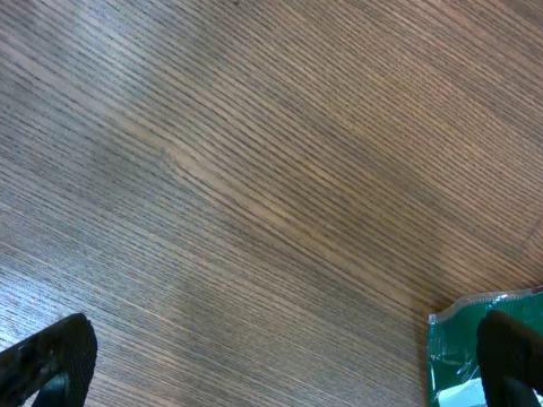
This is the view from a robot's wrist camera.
Q1. Not the pixel distance, the real one: how far is the point at (428, 305) from the point at (143, 383)? In mm, please.
A1. 137

Q2. Depth to the point at (44, 169), please. In mm, please.
A2. 156

Q3. Depth of the point at (327, 354) from the viewer? In mm, please.
A3. 171

Q4. From this vantage point, how far off is the point at (324, 189)? In mm, please.
A4. 163

Q5. Depth reading at the point at (143, 383)? In mm, please.
A5. 168

Q6. How far away does the point at (195, 96) sit from the point where this was shot? In mm, please.
A6. 156

